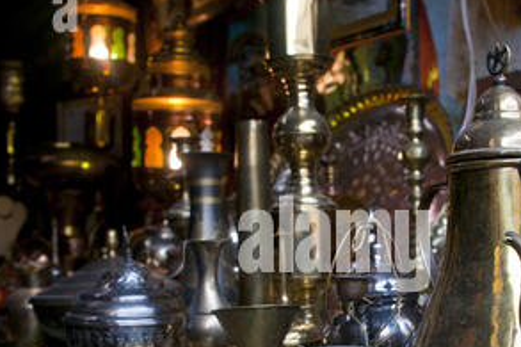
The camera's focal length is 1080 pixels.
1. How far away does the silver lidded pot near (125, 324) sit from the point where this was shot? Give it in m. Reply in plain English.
Relative to the camera, the silver lidded pot near (125, 324) sits at a depth of 1.20 metres.
